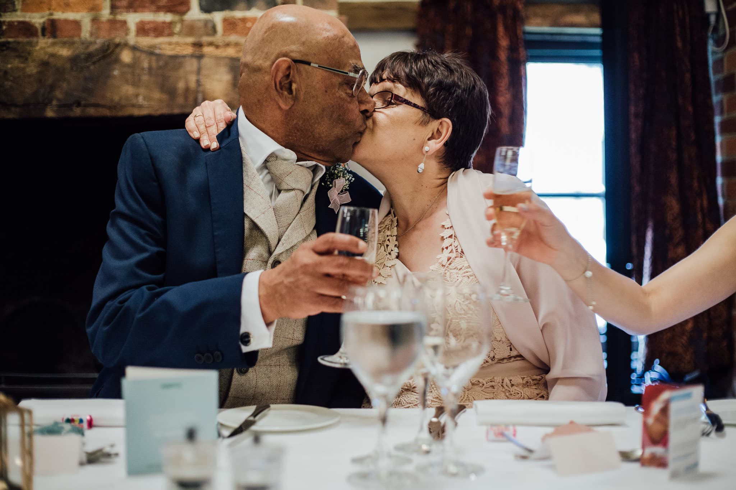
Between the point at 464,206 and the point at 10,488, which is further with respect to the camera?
the point at 464,206

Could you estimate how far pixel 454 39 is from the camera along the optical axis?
3.07 meters

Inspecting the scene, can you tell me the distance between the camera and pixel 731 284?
144 centimetres

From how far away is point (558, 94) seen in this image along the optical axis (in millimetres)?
3506

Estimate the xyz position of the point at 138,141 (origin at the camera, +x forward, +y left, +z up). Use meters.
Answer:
(1.63, 0.61, 0.28)

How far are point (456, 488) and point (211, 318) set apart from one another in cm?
68

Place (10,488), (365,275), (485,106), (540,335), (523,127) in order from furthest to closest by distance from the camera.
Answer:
(523,127), (485,106), (540,335), (365,275), (10,488)

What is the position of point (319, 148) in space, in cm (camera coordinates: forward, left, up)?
(183, 14, 29)

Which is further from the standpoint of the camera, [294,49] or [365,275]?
[294,49]

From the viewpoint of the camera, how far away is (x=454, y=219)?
1728 millimetres

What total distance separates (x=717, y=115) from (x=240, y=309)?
2.93 m

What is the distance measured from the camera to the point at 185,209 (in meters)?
1.57

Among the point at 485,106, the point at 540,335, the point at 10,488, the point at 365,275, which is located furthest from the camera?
the point at 485,106

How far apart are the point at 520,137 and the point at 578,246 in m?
1.85

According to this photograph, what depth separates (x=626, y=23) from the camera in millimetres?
3121

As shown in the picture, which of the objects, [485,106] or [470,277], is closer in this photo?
[470,277]

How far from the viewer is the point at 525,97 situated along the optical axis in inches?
122

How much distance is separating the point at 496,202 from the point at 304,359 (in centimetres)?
70

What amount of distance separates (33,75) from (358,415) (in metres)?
1.94

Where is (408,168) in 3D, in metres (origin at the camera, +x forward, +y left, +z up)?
(1.86, -0.12, 0.23)

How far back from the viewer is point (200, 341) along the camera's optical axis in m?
1.28

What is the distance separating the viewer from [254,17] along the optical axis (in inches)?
92.4

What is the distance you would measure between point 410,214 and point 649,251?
1.74 meters
